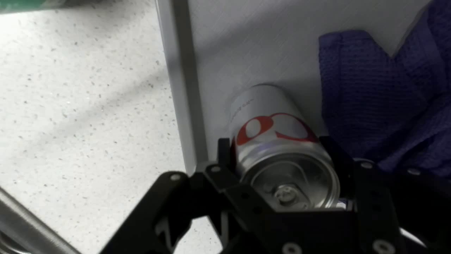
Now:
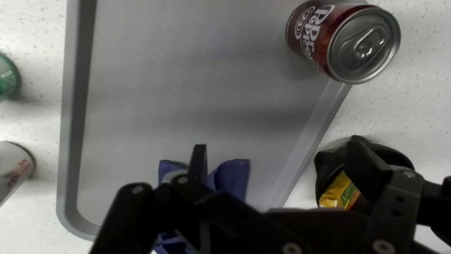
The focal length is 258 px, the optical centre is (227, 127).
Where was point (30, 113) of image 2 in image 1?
[131, 32]
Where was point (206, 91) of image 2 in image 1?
out of view
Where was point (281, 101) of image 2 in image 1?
out of view
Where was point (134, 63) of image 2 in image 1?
out of view
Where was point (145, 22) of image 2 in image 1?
out of view
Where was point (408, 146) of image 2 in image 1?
out of view
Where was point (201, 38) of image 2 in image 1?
out of view
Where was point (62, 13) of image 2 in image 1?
out of view
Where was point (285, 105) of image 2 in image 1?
out of view
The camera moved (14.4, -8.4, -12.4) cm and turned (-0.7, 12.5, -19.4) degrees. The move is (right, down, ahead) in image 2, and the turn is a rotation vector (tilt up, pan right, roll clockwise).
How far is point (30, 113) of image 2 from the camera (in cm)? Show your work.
Match in image 1: (131, 32)
Lens distortion: small
Without the rotation = (131, 32) rotated by (0.7, -12.5, 19.4) degrees = (104, -21)
Disparity in y = -21 - 113 = -134 px
Pixels from centre = -21 - 127 = -148 px
Depth = (focal length * move down - pixels from centre * move ahead) / disparity = (258 * (-8.4) - (-148) * (-12.4)) / (-134) = (-2167.2 - 1835.2) / (-134) = -4002.4 / (-134) = 29.9 cm
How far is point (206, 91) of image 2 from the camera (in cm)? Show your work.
Match in image 1: out of view, so can't triangulate
Estimated depth: about 30.6 cm
